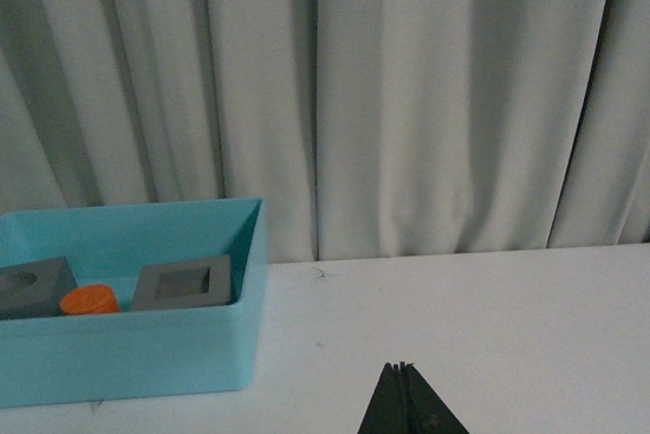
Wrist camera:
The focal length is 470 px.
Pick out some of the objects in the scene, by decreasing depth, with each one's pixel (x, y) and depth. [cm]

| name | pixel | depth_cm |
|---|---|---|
| gray block with square hole | [202, 282] | 46.8 |
| orange cylinder | [92, 298] | 44.3 |

